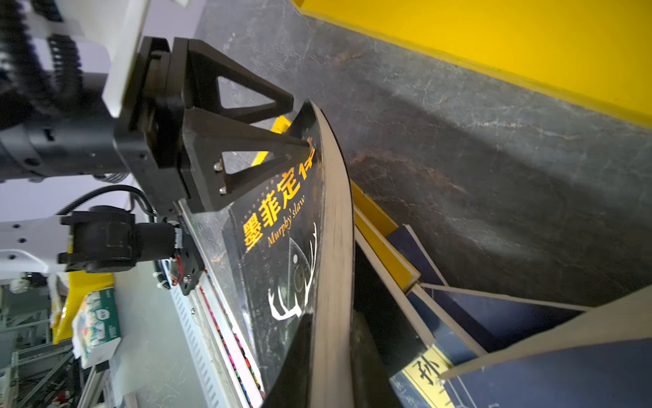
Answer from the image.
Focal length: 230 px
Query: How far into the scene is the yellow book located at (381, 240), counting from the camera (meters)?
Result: Looks like 0.167m.
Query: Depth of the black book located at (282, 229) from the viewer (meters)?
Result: Around 0.173m.
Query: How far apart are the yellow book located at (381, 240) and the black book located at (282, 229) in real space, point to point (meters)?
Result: Roughly 0.074m.
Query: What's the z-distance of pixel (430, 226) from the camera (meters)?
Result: It's roughly 0.190m from the lens.
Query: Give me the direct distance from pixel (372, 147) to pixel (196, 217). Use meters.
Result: I'd say 0.350m.
